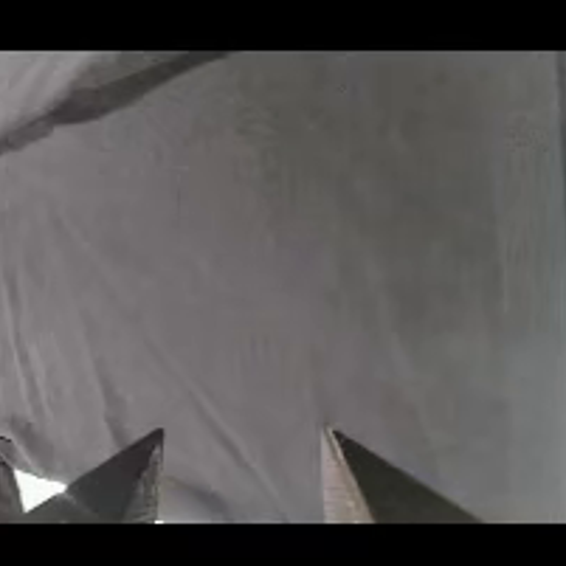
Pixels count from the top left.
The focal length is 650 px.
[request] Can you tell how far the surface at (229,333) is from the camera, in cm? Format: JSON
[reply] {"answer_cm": 28.4}
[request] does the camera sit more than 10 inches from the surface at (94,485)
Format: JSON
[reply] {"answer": false}
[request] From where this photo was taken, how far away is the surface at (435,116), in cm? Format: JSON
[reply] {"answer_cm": 20.2}
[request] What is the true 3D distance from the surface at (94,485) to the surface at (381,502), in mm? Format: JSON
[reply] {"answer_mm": 65}
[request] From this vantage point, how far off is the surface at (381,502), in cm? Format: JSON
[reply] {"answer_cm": 14.2}
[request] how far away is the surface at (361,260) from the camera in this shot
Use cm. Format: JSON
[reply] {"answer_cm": 23.1}
